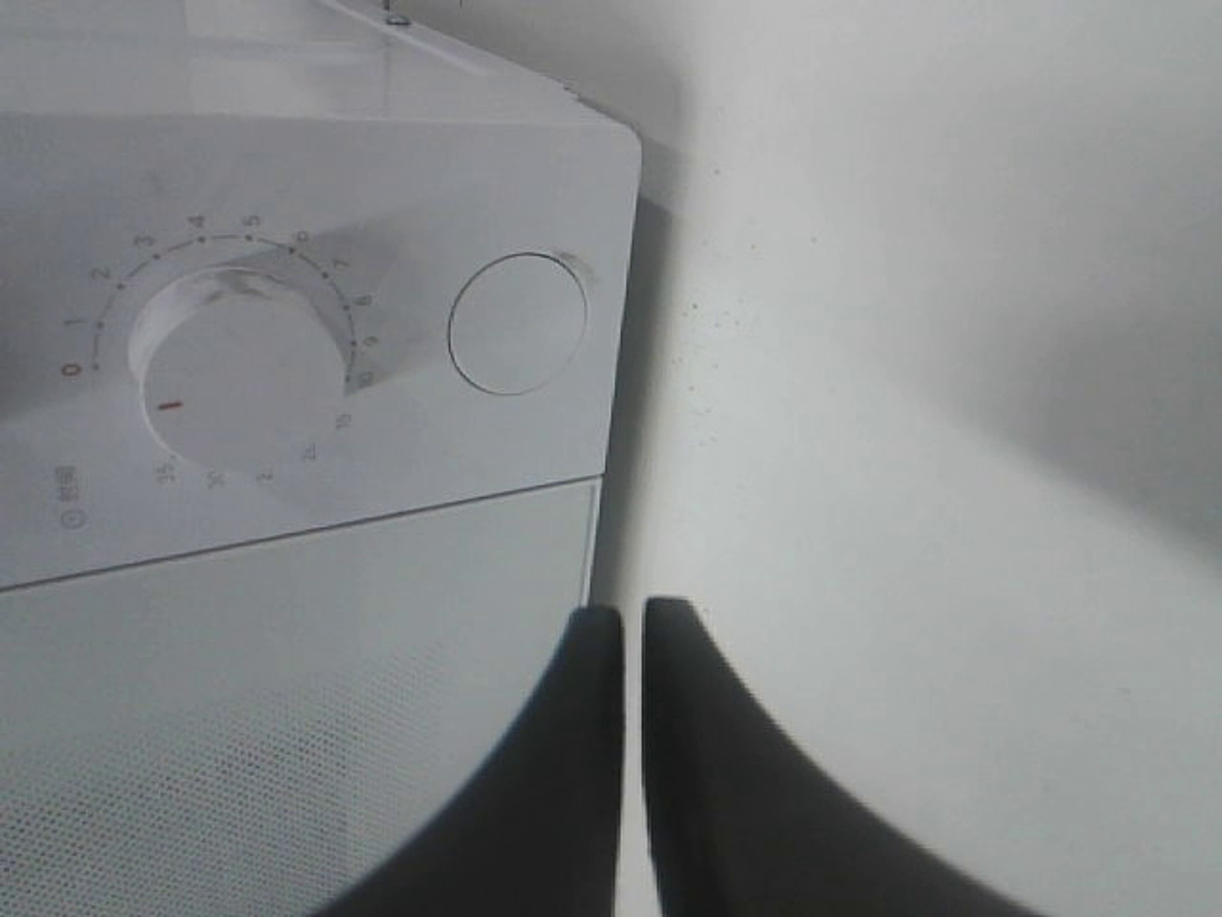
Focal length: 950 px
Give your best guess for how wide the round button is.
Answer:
3.4 centimetres.
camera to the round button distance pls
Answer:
21.7 centimetres.
